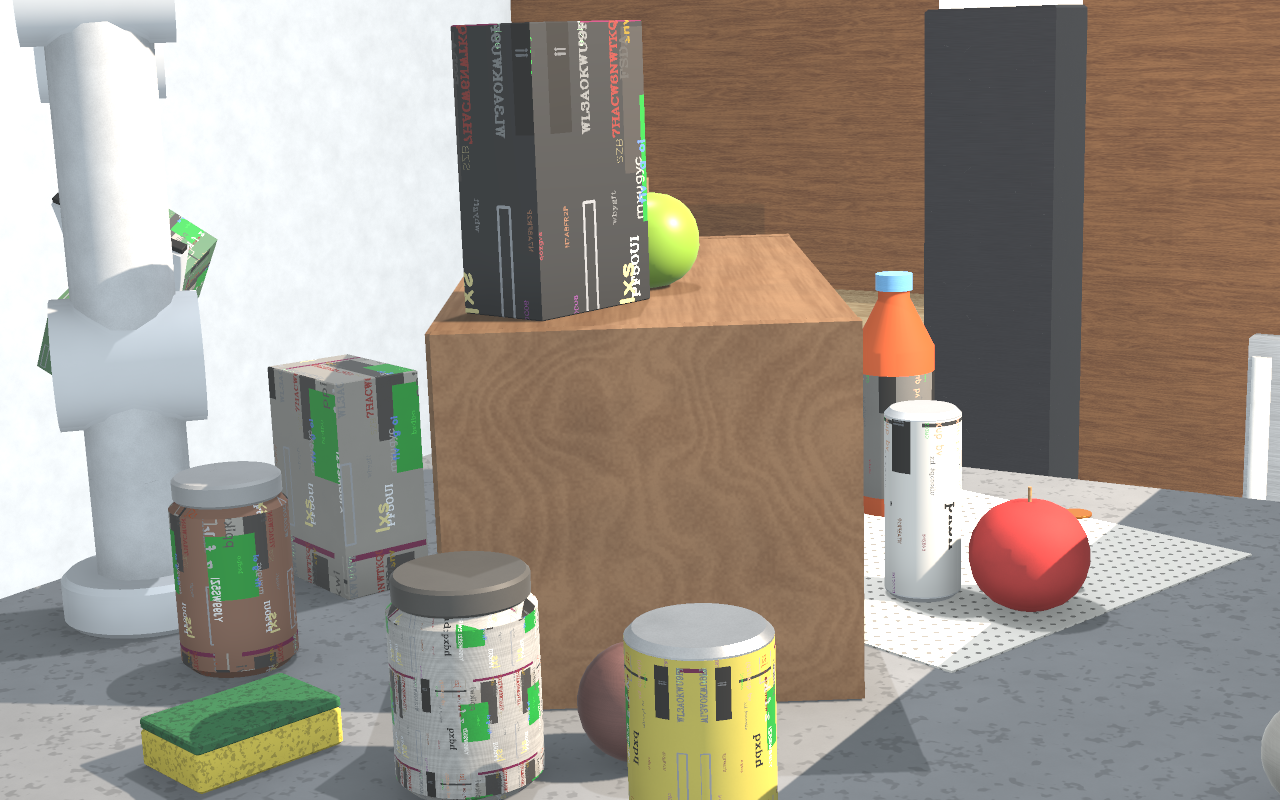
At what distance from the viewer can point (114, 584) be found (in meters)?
1.20

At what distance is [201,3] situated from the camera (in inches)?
152.59

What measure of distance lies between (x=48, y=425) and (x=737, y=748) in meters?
3.14

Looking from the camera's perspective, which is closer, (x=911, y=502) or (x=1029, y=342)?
(x=911, y=502)

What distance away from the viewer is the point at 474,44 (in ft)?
3.35

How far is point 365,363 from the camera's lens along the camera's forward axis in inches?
51.15

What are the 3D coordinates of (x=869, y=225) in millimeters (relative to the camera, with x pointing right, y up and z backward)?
(538, 409, -4080)

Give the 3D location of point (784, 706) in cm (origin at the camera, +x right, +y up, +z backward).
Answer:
(8.6, -18.2, -103.3)

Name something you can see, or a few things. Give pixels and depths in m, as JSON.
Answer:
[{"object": "box", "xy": [349, 469], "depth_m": 1.241}, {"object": "jar", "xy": [233, 569], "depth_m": 1.090}]

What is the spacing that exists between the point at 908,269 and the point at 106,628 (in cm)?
305.0

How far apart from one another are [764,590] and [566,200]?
25.8cm

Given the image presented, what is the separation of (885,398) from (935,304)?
1161mm

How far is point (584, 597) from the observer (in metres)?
1.02

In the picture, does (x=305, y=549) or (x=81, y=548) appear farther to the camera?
(x=81, y=548)

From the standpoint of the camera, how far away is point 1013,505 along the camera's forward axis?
117.2 cm

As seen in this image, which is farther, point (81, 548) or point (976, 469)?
point (81, 548)

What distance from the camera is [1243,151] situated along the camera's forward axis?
3.51m

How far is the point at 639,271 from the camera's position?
3.577ft
